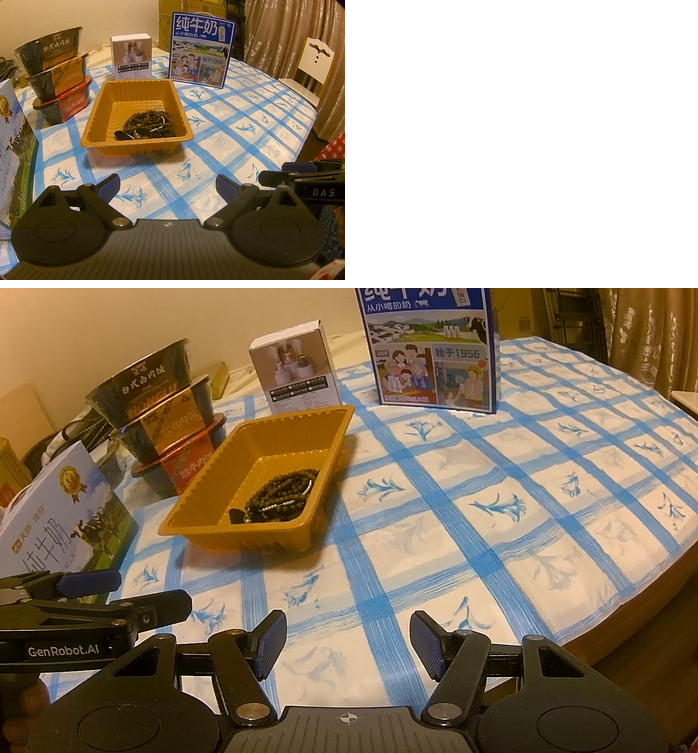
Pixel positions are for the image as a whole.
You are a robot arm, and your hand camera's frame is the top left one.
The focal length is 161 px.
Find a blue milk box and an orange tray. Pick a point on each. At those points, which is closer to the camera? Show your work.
Blue milk box: pixel (200, 49), depth ≈ 52.0 cm
Orange tray: pixel (108, 121), depth ≈ 40.5 cm
Depths: 40.5 < 52.0
Closer: orange tray
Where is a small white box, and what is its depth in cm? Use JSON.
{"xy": [131, 56], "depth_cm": 48.9}
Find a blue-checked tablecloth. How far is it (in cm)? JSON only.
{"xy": [237, 129], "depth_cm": 41.8}
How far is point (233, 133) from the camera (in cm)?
40.3
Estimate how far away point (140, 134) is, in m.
0.346
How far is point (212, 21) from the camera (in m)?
0.440
